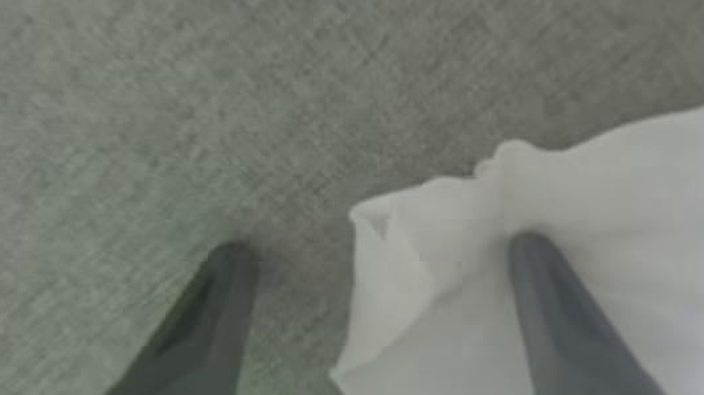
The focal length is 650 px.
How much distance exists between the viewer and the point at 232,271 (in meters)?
0.091

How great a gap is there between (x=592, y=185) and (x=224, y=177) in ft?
0.166

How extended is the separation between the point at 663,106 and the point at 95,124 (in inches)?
3.05

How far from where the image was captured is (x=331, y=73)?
87 mm

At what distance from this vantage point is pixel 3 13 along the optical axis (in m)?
0.096

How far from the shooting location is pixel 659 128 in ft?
0.261

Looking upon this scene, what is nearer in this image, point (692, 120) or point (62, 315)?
point (692, 120)

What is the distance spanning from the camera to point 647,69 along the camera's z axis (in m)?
0.078

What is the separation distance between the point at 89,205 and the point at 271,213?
0.028 meters

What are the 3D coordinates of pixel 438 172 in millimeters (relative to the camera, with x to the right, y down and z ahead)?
(12, -3, 87)

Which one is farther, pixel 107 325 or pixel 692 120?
pixel 107 325

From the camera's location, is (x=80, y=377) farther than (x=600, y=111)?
Yes

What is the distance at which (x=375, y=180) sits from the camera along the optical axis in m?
0.089

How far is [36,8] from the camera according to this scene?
9.4 centimetres

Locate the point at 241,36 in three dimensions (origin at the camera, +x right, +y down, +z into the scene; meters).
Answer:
(-0.014, -0.021, 0.088)

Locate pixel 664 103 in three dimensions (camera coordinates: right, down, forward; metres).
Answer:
(0.040, -0.012, 0.079)

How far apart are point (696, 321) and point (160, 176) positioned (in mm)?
78

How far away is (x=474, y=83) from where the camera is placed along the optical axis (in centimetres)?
8.3

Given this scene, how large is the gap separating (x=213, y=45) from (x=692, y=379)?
81 mm

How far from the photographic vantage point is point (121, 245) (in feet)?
0.327
